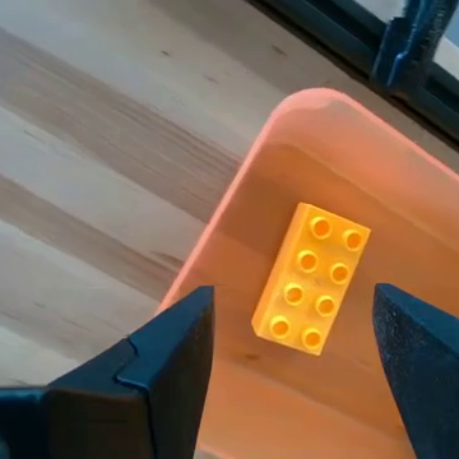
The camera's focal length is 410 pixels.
Prompt: If the camera had to dodge the yellow brick located at column 325, row 240, which way should it dodge, left or right?
1) left
2) right
Response: 1) left

Prompt: If this photo were rotated 180 degrees, would the yellow brick located at column 325, row 240 end up left of centre?
1) yes
2) no
Response: 1) yes

